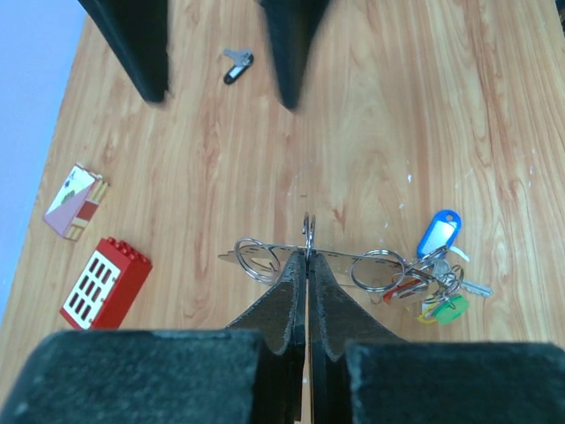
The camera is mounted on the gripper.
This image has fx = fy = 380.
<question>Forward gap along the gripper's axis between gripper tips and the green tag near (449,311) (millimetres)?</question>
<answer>Estimated 44 mm.</answer>
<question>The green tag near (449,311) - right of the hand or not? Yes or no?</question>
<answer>Yes</answer>
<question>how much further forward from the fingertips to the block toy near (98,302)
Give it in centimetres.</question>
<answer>I'd say 10.1 cm.</answer>
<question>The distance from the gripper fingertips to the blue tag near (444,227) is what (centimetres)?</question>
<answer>Something like 17.6 cm.</answer>
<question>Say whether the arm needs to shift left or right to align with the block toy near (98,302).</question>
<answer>It's left for the block toy near (98,302).</answer>
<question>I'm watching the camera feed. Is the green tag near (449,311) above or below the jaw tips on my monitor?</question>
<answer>In the image, the green tag near (449,311) is below the jaw tips.</answer>
